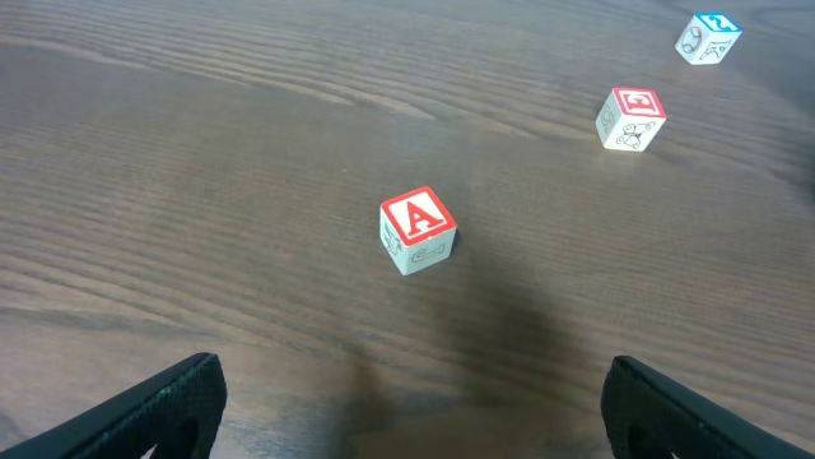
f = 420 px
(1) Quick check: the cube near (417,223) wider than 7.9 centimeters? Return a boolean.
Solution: false
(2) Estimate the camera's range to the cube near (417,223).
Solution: 20.7 centimeters
